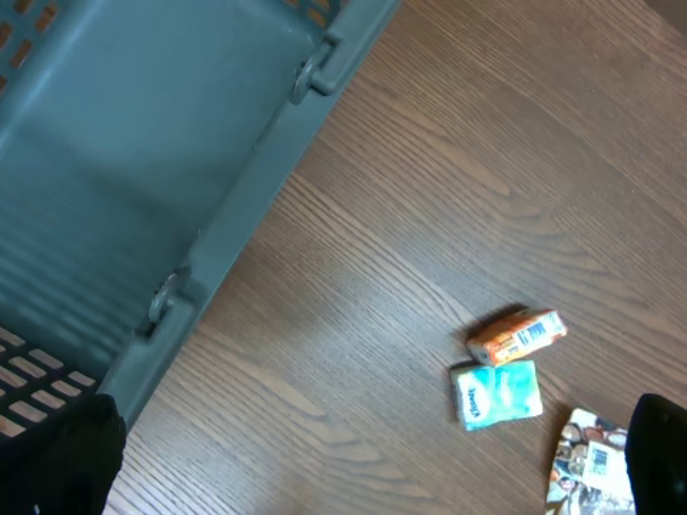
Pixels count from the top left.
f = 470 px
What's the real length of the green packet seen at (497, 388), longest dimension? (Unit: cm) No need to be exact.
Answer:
8cm, roughly.
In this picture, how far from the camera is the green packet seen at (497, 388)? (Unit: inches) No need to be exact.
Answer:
It's 17in away.
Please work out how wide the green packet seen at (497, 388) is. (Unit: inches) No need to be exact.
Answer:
I'd say 2in.
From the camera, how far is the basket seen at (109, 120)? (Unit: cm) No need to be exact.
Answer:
Estimated at 41cm.
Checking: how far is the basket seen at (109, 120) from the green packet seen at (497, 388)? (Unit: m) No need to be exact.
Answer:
Straight line: 0.42m.
